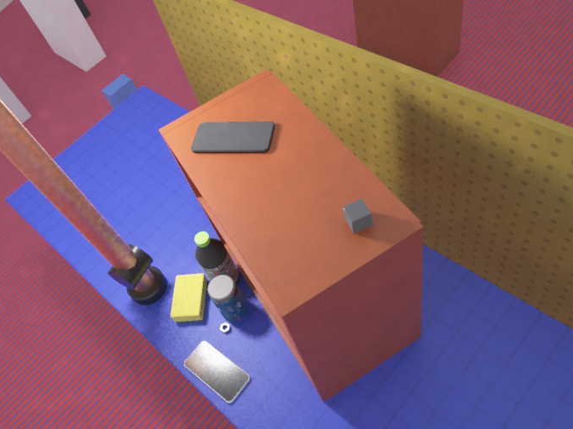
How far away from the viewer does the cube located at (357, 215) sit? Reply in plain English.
It's 756 millimetres away.
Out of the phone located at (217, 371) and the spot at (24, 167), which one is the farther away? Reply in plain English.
The phone located at (217, 371) is further.
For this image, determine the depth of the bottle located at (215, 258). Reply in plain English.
Its depth is about 1128 millimetres.
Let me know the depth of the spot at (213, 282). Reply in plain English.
The spot at (213, 282) sits about 1118 millimetres away.
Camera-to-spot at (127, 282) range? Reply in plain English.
I'd estimate 1156 millimetres.
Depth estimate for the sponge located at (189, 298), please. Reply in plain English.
1201 millimetres or so.
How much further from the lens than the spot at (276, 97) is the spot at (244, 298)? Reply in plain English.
It's 197 millimetres deeper.
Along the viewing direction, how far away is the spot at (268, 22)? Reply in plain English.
I'd estimate 1297 millimetres.
